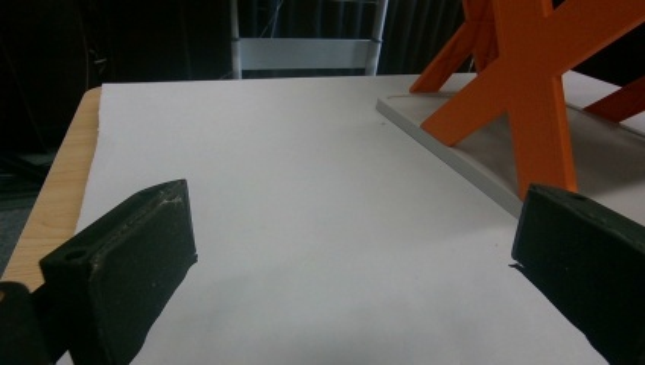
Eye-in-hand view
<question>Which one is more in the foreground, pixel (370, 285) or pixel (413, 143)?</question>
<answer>The closer one is pixel (370, 285).</answer>
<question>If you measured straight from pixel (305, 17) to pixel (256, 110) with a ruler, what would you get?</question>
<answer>Just about 216.3 centimetres.</answer>
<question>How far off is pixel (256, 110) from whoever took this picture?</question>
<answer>Around 31.9 centimetres.</answer>
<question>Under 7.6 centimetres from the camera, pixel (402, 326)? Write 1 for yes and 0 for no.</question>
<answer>0</answer>
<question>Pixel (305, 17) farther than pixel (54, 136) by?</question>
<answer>About 93.1 centimetres.</answer>
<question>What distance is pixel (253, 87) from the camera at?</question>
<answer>About 37.0 centimetres from the camera.</answer>
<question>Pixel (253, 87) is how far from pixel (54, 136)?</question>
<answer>~133.7 centimetres</answer>
